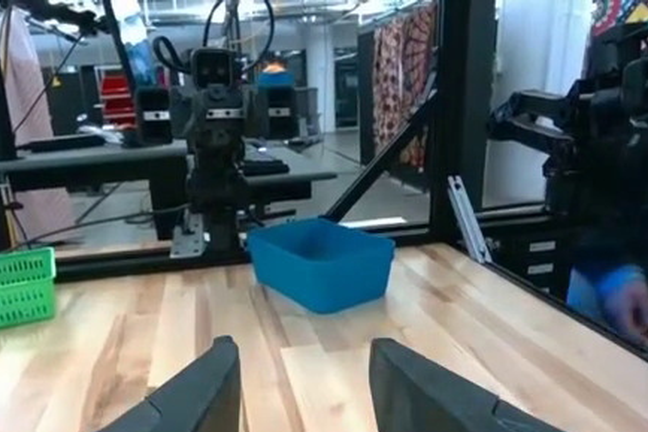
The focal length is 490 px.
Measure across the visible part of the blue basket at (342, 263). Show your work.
True size: about 19.1 cm
Opposite edges: (248, 244), (386, 286)
Size in pixels = sqrt((386 - 248)^2 + (286 - 244)^2) = 144 px
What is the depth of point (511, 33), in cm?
360.9
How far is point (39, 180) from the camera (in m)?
1.071
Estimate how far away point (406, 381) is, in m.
0.085
